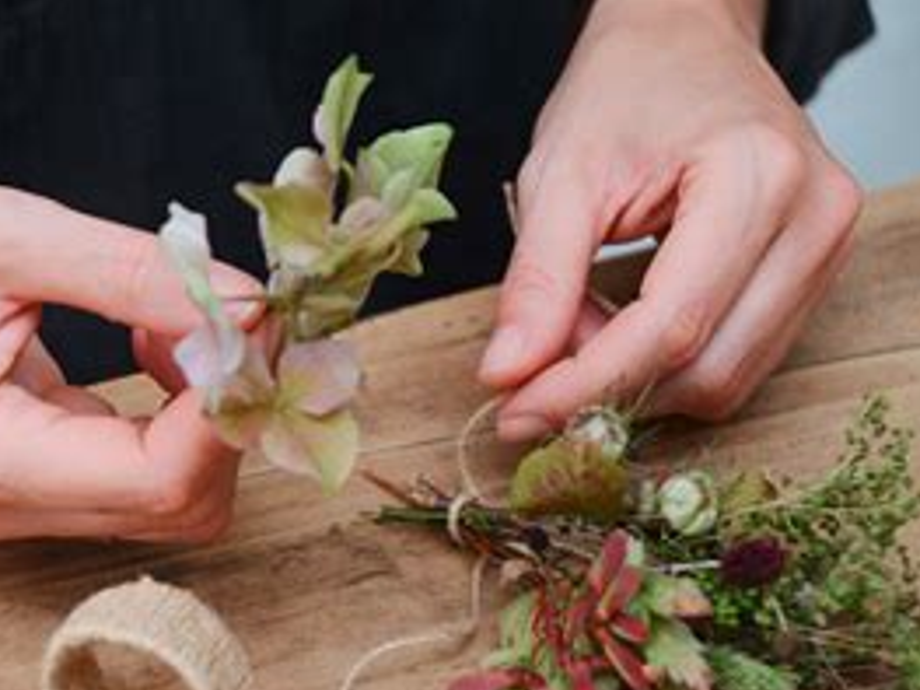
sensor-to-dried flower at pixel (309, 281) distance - 68.7 centimetres.
